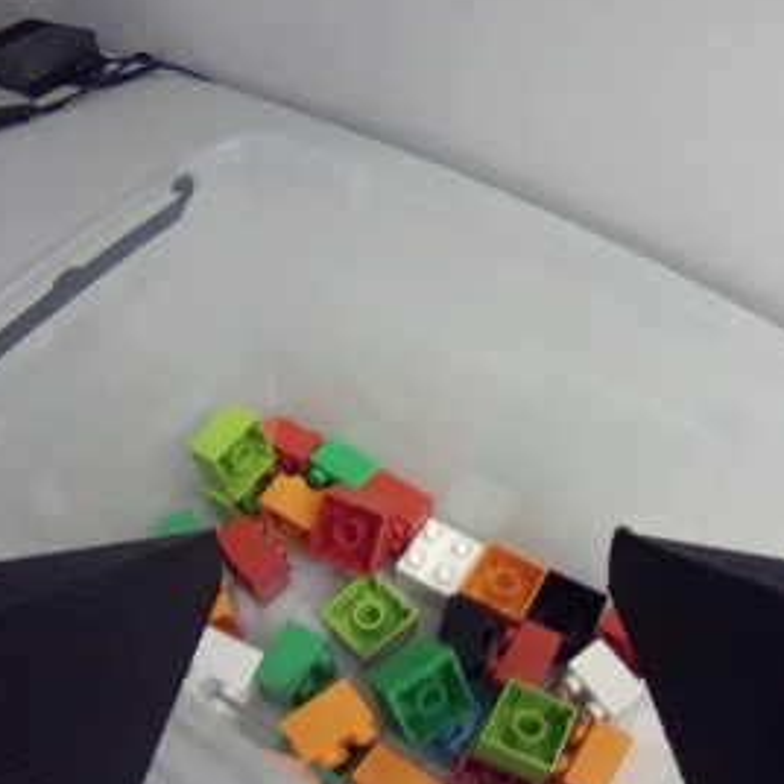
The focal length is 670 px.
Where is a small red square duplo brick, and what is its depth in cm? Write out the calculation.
Position in the image: (253, 554)
Opposite edges: (222, 526), (286, 590)
Apparent size = sqrt((286 - 222)^2 + (590 - 526)^2) = 91 px
Physical size: about 4.2 cm
Depth = focal length * physical size / apparent size = 670 * 4.2 / 91 = 30.9 cm
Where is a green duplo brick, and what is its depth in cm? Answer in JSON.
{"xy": [370, 615], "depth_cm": 28.6}
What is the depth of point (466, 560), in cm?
30.3
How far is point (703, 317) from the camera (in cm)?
19.5
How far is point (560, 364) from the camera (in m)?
0.231
